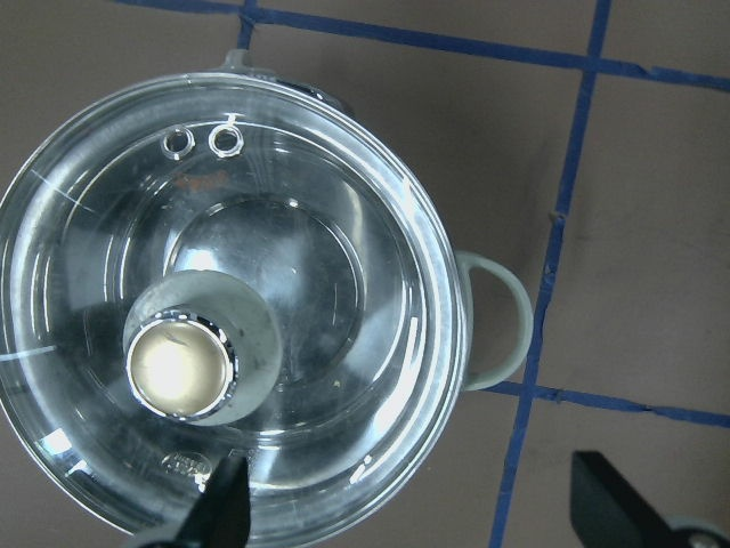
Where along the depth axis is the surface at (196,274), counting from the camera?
around 228 mm
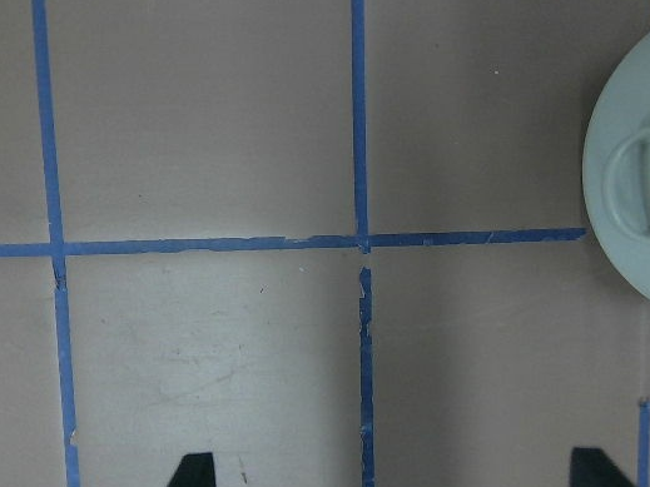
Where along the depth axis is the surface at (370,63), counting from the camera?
around 460 mm
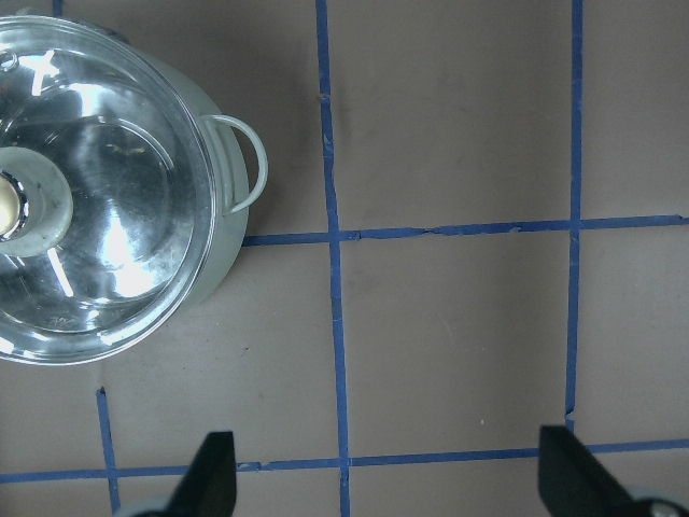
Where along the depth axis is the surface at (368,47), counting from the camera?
around 466 mm
